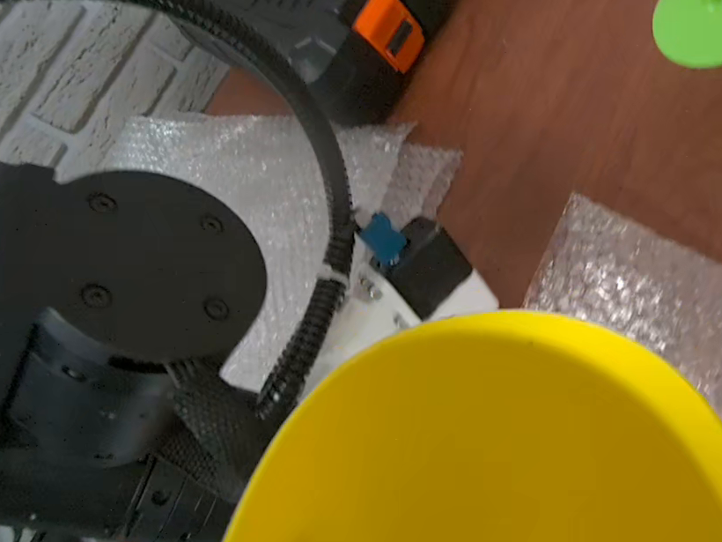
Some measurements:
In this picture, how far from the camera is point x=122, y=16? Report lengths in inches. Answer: Around 24.7 in.
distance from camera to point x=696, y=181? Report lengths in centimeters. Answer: I'd say 28.2 cm.
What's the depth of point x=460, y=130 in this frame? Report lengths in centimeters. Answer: Point x=460, y=130 sits about 40.2 cm away.
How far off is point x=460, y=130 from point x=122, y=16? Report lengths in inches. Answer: roughly 15.2 in
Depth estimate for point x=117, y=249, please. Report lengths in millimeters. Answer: The depth is 185 mm.
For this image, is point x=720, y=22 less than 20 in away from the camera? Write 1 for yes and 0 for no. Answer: 1
